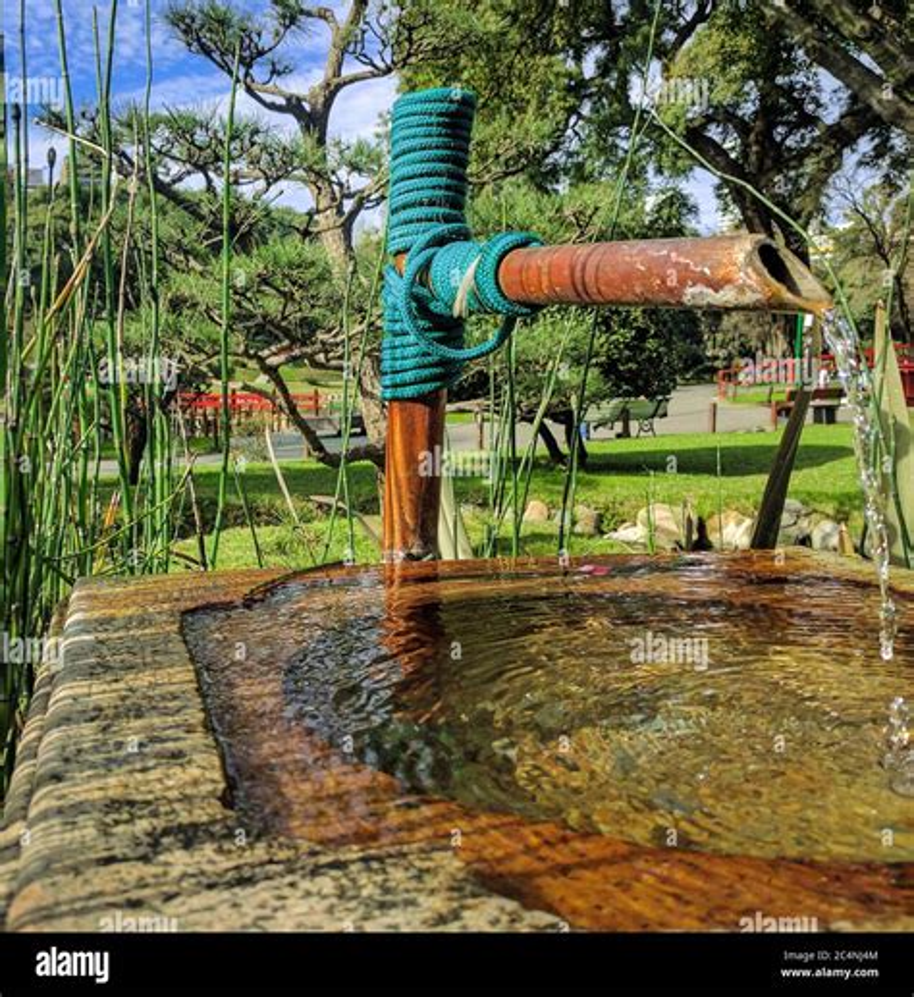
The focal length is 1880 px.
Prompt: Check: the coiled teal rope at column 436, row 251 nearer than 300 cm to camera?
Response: Yes.

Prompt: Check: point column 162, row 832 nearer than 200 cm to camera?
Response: Yes.

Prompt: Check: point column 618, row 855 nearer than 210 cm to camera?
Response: Yes.

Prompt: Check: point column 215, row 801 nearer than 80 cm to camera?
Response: No.

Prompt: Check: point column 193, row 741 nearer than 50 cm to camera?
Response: No.

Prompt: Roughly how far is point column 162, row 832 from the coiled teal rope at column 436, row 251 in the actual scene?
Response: 0.656 m.

